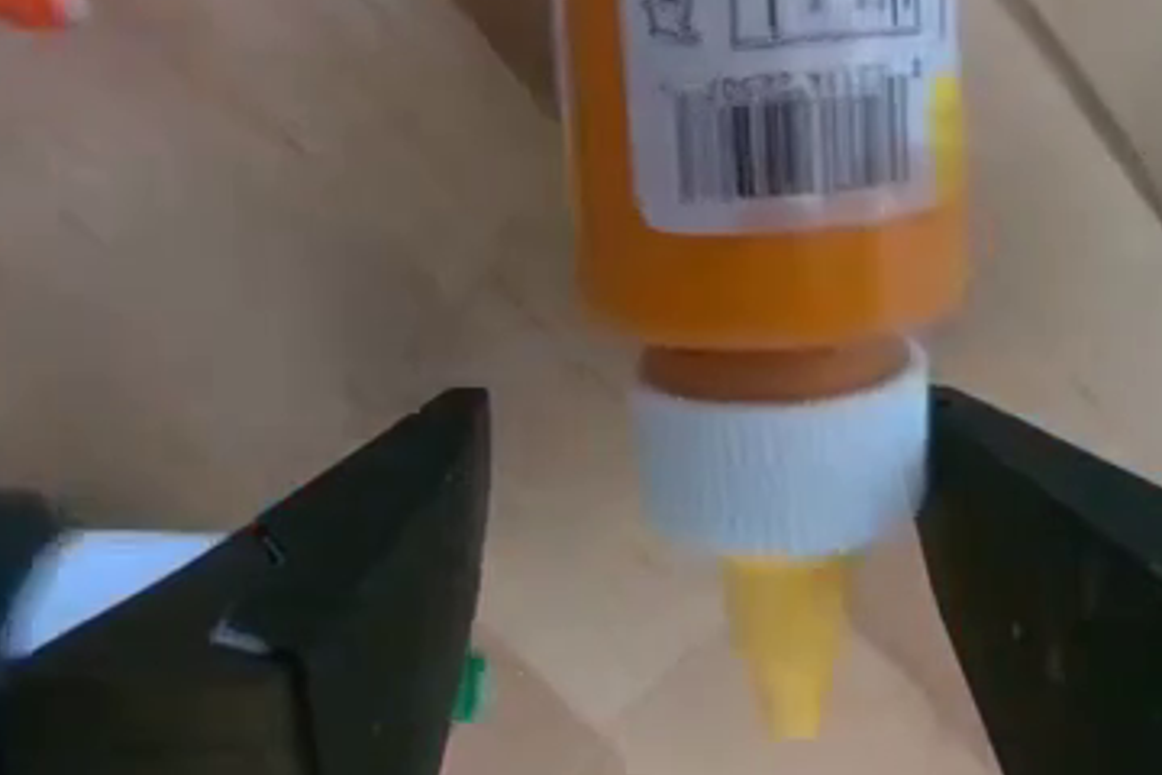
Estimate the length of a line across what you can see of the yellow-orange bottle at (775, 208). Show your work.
Actual size ≈ 3.2 cm
Endpoints: (580, 216), (963, 201)
Apparent size = √((963 - 580)² + (216 - 201)²) = 383 px
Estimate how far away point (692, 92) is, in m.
0.079
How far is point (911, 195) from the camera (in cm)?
8.3
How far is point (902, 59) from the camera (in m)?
0.080
